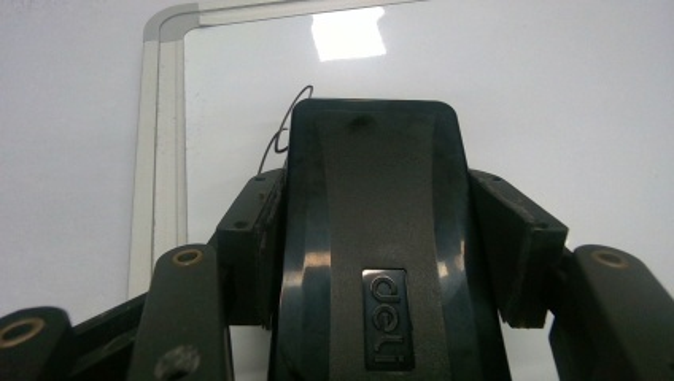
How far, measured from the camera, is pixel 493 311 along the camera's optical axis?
0.242 feet

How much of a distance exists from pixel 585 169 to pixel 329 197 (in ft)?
0.350

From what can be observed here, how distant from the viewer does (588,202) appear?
122 mm

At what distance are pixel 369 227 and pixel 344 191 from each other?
0.037 ft

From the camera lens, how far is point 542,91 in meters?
0.148

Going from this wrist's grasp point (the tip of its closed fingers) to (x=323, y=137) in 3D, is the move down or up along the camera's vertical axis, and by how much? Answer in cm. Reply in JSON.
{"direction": "up", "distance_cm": 2.1}

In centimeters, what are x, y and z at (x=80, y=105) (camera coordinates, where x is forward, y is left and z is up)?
(14.9, 11.1, 3.7)

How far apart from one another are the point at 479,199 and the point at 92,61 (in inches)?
7.14

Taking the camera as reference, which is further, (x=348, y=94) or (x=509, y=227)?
(x=348, y=94)

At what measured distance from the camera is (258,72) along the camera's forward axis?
0.149 meters

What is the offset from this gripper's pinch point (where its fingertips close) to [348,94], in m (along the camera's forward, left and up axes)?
(0.031, 0.005, 0.046)

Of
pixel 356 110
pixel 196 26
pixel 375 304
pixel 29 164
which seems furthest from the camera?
pixel 196 26

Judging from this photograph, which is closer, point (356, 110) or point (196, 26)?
point (356, 110)

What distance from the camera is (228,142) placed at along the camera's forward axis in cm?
13.1

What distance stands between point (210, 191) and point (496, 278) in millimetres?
93

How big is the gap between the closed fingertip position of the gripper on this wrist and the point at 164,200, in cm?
6.8

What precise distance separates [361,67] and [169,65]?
8.3cm

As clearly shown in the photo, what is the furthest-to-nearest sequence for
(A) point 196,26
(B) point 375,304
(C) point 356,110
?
(A) point 196,26
(C) point 356,110
(B) point 375,304

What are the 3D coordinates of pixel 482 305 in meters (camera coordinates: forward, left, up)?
(0.073, -0.032, -0.025)

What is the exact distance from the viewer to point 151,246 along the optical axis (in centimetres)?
10.8

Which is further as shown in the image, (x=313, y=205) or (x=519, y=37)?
(x=519, y=37)

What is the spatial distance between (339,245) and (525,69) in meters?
0.132

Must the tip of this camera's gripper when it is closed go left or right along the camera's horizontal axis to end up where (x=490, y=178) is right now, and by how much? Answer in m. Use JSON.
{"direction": "right", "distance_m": 0.030}

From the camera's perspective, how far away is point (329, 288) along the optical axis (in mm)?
73

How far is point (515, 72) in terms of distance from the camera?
15.3cm

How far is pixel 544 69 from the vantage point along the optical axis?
0.155 metres

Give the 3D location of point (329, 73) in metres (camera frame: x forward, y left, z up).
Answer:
(0.149, 0.002, 0.050)
